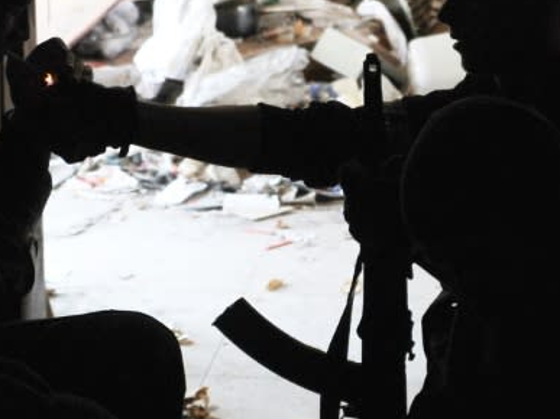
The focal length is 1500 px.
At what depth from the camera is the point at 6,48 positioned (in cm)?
249

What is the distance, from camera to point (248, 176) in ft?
23.8

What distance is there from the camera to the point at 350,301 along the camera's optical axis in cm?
244

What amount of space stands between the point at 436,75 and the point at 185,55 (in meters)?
1.43

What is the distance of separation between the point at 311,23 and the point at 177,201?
8.28ft

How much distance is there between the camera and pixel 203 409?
4.27m

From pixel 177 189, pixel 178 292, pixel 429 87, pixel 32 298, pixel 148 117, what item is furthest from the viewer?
pixel 429 87

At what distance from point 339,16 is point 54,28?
1.84 m

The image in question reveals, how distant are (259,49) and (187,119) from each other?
6034mm

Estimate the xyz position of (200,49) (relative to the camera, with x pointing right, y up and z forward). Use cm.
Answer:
(-43, 87, 811)

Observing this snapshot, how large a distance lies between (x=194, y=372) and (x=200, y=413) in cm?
41

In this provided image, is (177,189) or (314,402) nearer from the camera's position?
(314,402)

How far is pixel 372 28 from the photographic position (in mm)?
9010

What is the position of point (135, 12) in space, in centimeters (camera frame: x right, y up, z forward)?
(-94, 128, 970)

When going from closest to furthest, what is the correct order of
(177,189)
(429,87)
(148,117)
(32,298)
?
(148,117) → (32,298) → (177,189) → (429,87)

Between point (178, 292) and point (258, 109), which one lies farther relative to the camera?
point (178, 292)

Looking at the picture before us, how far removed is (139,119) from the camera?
2.64 metres

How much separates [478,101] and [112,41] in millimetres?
7587

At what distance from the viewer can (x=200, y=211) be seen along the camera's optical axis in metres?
6.81

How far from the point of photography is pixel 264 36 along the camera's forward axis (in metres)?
8.87

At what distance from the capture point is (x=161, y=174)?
735 centimetres

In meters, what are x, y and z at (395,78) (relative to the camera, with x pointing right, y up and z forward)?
(0.66, 0.75, 8.50)

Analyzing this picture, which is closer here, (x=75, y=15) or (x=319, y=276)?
(x=319, y=276)
